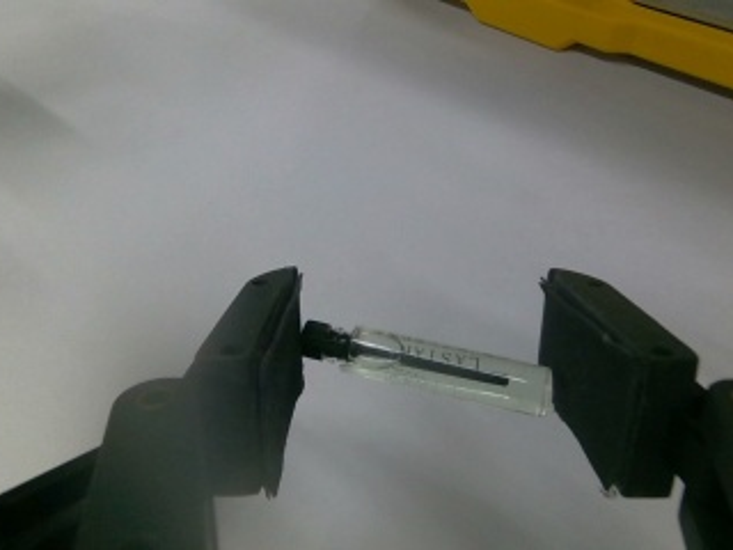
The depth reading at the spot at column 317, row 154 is 22.6 cm.
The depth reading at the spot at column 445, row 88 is 23.7 cm.
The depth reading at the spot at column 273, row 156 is 23.0 cm.
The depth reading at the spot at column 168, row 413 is 6.5 cm.
